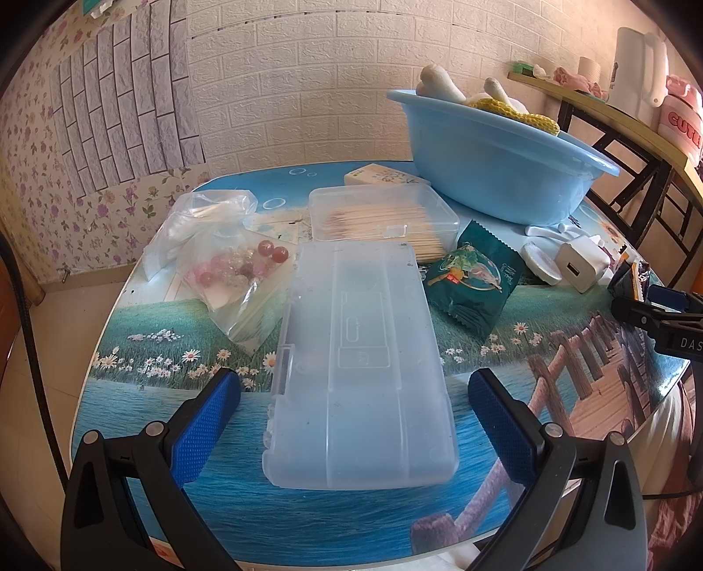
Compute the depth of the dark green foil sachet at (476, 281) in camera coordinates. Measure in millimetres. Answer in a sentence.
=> The z-distance from the camera to the dark green foil sachet at (476, 281) is 143 millimetres.
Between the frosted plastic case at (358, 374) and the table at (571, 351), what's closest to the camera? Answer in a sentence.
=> Of the frosted plastic case at (358, 374) and the table at (571, 351), the shallower in depth is the frosted plastic case.
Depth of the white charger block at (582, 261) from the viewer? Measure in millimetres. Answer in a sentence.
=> The distance from the camera to the white charger block at (582, 261) is 145 millimetres.
